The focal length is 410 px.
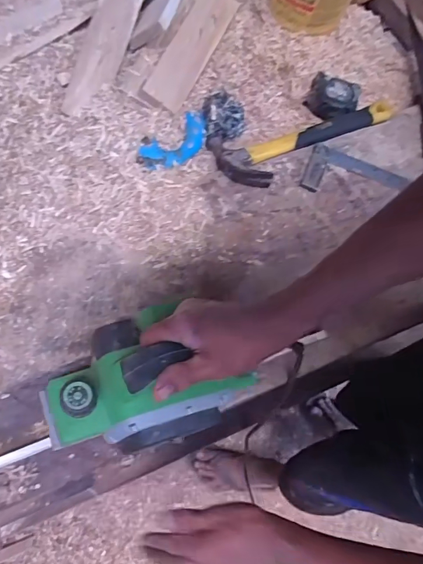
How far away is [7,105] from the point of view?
0.629 meters

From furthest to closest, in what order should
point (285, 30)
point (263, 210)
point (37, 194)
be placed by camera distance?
1. point (285, 30)
2. point (263, 210)
3. point (37, 194)

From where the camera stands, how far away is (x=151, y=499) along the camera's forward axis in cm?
111.6

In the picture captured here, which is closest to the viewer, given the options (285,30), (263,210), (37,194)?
(37,194)

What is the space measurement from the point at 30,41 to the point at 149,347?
22.70 inches

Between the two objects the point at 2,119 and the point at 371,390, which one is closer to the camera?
the point at 2,119

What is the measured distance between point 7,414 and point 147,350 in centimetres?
24.4

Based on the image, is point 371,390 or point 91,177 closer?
point 91,177

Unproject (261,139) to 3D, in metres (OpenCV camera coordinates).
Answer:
(0.071, -0.258, 0.813)

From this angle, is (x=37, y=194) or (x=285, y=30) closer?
(x=37, y=194)

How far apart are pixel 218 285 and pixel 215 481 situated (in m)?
0.803

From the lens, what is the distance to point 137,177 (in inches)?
26.62

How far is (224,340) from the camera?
1.288 ft

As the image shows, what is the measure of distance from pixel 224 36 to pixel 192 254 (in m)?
0.468

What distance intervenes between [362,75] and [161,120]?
0.450m

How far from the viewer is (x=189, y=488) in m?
1.185

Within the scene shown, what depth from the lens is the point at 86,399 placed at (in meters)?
0.405

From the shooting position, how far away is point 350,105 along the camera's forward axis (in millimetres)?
847

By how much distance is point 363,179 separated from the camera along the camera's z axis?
796 millimetres

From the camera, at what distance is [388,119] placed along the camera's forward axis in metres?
0.860

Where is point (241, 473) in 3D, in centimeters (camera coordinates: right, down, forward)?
(6.8, 56.7, 121.0)

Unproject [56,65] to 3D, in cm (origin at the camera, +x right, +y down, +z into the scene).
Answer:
(-27.3, -36.8, 67.8)

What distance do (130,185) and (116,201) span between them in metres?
0.036
